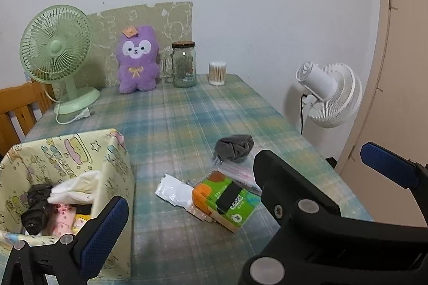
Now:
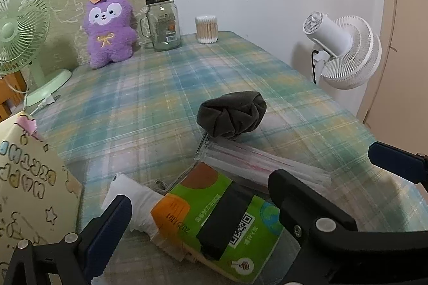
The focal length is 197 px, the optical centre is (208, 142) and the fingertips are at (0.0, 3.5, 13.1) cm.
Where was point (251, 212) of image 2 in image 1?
[241, 195]
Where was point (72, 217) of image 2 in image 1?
[132, 198]
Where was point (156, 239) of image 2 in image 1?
[190, 208]
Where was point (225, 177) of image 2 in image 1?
[229, 178]
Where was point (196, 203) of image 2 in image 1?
[215, 188]
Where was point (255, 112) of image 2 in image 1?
[247, 146]
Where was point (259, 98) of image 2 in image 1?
[250, 139]
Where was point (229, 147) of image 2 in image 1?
[231, 165]
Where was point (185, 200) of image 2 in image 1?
[209, 186]
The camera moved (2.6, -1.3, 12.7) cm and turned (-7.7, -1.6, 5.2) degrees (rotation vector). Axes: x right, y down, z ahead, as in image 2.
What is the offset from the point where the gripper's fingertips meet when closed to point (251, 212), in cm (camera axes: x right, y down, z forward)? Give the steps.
In image 1: (241, 195)
Lens distortion: small
Corrected for the turn = (241, 195) rotated by (7.7, 1.6, -5.2) degrees = (249, 164)
Parallax in y = 164 - 212 = -48 px
Pixels from centre = 164 - 142 = 22 px
Depth = (focal length * move down - pixels from centre * move ahead) / parallax = (197 * (-1.3) - 22 * 12.7) / (-48) = (-256.1 - 279.4) / (-48) = -535.5 / (-48) = 11.2 cm
Right of the camera: about 2.6 cm
Down from the camera: about 4.2 cm
From the fingertips = (right, down, depth) - fingertips = (2.6, 4.2, 11.2) - (0.0, 3.5, 13.1) = (2.6, 0.7, -1.9) cm
Between the fingers? maybe
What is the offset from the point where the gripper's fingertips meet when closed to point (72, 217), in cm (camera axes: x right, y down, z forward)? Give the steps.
In image 1: (132, 198)
Lens distortion: too large to triangulate
Estimated depth: about 12.9 cm
Right of the camera: about -11.5 cm
Down from the camera: about 6.4 cm
From the fingertips = (right, down, depth) - fingertips = (-11.5, 6.4, 12.9) - (0.0, 3.5, 13.1) = (-11.5, 2.9, -0.2) cm
Between the fingers? no
